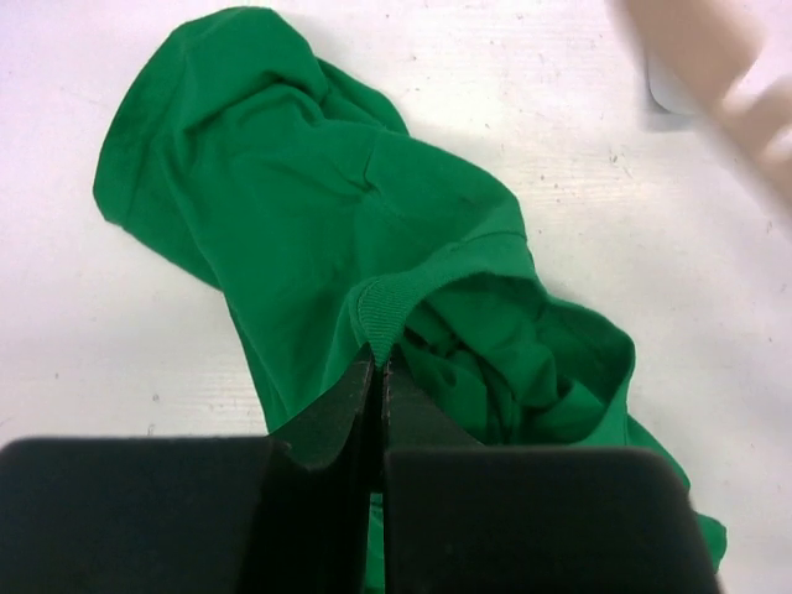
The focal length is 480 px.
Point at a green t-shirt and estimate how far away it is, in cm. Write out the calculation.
Position in the image: (309, 210)
Edges: (260, 398), (512, 193)
Size in pixels = sqrt((512 - 260)^2 + (398 - 193)^2) = 325 px
Physical size: about 18.8 cm
Depth = focal length * physical size / size in pixels = 480 * 18.8 / 325 = 27.8 cm
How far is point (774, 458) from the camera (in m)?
0.30
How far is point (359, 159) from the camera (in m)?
0.26
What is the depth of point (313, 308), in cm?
25.5
